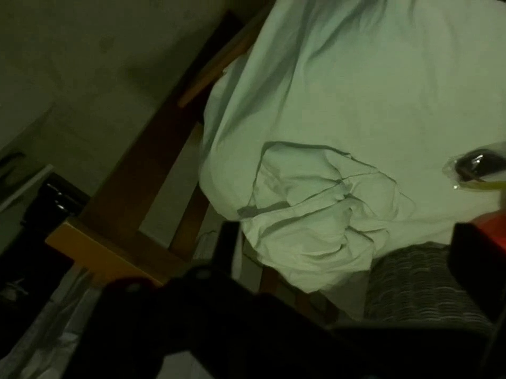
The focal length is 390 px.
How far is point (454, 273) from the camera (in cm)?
15.7
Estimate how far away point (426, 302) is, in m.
0.565
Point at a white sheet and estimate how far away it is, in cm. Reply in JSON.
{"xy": [375, 86], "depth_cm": 48.1}
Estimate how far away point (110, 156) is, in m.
1.628
